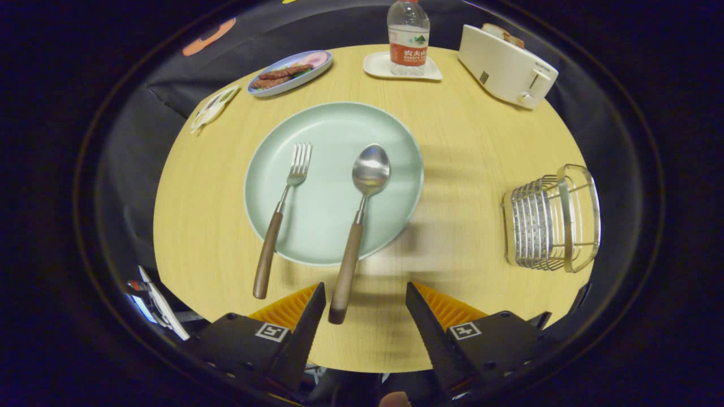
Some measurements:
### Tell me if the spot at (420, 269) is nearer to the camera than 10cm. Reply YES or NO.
NO

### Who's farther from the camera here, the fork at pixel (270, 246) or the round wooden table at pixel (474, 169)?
round wooden table

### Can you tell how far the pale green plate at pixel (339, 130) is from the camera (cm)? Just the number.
21

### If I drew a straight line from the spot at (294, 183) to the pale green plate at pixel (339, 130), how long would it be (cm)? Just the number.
10

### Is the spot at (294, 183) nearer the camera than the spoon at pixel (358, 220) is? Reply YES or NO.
NO

